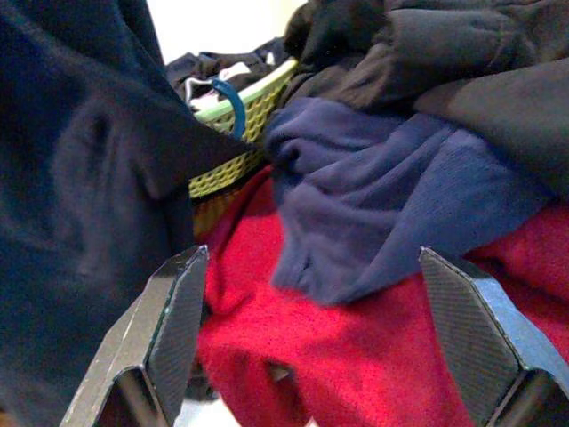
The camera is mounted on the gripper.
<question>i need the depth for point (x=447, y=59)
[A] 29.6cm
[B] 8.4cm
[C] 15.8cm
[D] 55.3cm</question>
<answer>C</answer>
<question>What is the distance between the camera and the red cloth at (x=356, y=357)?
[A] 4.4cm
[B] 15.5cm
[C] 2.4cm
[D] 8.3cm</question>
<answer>B</answer>
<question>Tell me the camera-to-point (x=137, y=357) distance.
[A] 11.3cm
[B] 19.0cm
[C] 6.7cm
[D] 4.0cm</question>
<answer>C</answer>
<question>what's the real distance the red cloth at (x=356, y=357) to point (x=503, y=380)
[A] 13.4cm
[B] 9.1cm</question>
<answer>B</answer>
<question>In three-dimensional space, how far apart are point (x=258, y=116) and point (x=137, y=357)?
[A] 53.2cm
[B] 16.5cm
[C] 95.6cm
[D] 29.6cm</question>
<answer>D</answer>
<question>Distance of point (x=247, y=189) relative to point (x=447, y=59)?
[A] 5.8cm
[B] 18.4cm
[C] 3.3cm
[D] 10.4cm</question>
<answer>B</answer>
